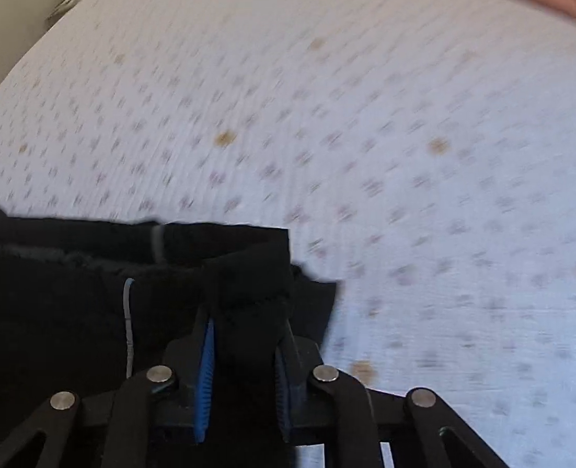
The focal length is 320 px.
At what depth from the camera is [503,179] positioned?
33.1 cm

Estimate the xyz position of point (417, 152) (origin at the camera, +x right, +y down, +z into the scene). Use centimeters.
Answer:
(15.7, -9.5, 35.1)

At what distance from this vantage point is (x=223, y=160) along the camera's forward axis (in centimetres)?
35.8

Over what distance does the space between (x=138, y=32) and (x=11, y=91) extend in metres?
0.395

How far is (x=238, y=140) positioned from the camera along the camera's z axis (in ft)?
1.214

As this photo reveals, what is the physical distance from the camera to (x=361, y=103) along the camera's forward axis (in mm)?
391

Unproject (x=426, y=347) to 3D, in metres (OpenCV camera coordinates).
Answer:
(0.127, 0.100, 0.255)

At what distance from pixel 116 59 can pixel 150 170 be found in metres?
0.356

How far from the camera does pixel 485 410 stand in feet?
0.730

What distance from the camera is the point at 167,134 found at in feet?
1.265

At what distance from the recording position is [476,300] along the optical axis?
0.271 metres

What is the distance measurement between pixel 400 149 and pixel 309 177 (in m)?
0.118

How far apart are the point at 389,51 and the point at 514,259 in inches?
14.54

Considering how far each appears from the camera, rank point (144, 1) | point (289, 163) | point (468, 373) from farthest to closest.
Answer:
point (144, 1) > point (289, 163) > point (468, 373)

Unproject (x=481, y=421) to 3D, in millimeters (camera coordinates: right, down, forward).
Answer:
(186, 169, 217)

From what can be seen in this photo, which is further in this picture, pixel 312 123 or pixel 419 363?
pixel 312 123

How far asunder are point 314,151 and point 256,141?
7.0 cm

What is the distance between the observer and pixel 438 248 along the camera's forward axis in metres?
0.298

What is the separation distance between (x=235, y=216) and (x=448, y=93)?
358mm

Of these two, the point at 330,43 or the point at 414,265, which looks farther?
the point at 330,43

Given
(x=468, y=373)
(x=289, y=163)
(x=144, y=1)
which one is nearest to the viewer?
(x=468, y=373)

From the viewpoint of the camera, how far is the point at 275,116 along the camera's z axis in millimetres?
386

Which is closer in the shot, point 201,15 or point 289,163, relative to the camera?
point 289,163
